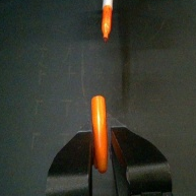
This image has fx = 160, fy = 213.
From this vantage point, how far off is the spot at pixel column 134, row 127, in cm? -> About 23.7 centimetres.
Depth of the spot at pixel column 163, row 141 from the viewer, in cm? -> I'd estimate 22.8 centimetres.
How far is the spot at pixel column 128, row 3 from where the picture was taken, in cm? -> Maybe 31.3 centimetres.
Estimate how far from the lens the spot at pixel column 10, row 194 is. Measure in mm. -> Estimated at 218 millimetres.
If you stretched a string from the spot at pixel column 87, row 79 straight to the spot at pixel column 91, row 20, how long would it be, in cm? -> Straight line: 9.6 centimetres.
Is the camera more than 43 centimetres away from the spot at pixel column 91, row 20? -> no
